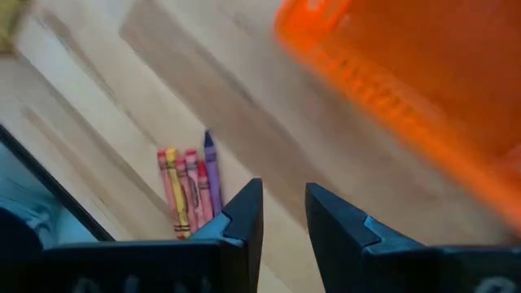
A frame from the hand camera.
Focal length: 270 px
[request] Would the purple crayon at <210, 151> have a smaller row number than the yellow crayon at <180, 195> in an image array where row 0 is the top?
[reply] yes
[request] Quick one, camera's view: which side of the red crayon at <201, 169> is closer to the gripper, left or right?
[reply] right
